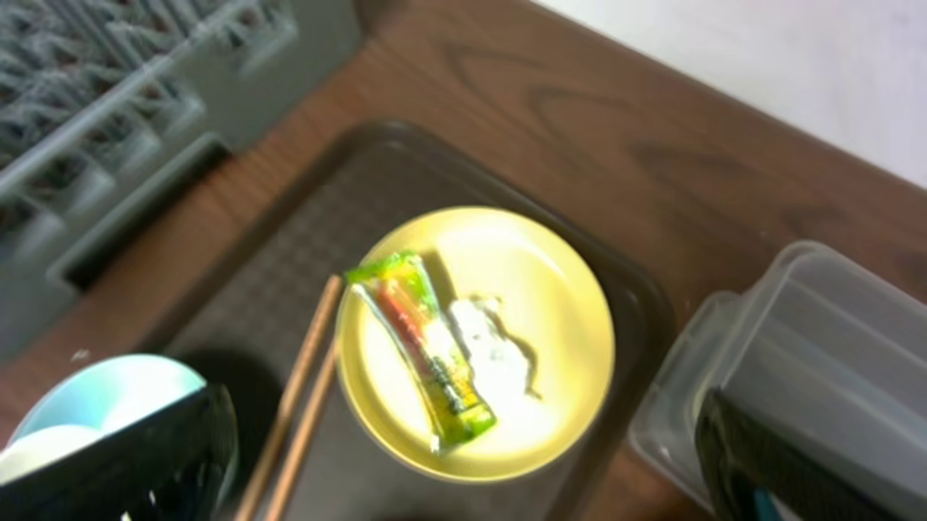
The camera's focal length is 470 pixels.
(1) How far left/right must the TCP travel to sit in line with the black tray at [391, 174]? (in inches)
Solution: Left: 2.2 inches
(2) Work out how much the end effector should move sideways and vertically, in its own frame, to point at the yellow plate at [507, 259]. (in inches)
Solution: Right: 1.3 inches, then down: 2.9 inches
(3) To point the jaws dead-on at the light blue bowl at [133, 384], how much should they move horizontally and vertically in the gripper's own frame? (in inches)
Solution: Left: 8.1 inches, then down: 4.8 inches
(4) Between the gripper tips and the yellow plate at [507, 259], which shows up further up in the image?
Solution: The yellow plate at [507, 259]
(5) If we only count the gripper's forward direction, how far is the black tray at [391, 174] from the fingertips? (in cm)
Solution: Approximately 30.5 centimetres
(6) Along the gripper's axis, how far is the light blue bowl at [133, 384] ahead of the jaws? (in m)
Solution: Approximately 0.160 metres
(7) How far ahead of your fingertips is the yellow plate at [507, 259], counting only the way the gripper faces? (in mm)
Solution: Approximately 245 millimetres
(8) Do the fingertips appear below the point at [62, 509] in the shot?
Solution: No
